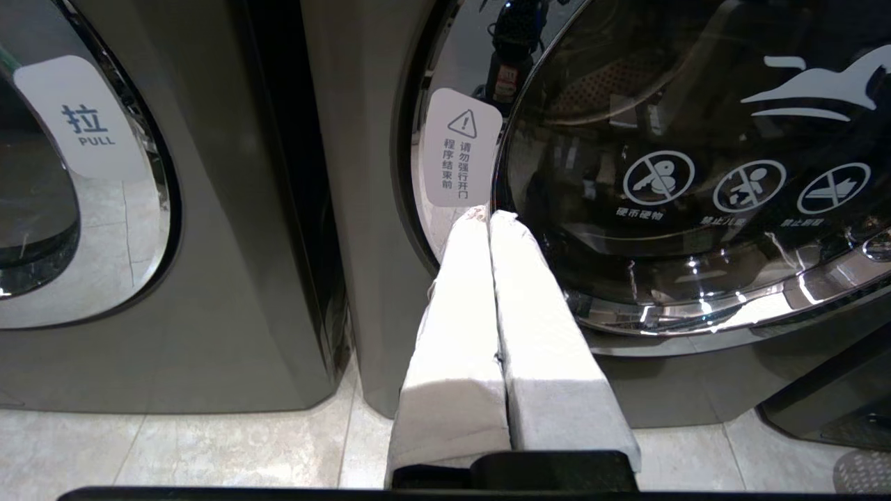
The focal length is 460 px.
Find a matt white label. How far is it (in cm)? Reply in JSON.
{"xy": [462, 126], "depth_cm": 31.5}
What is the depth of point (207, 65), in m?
0.312
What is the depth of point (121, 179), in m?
0.362
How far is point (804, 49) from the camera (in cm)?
28.8
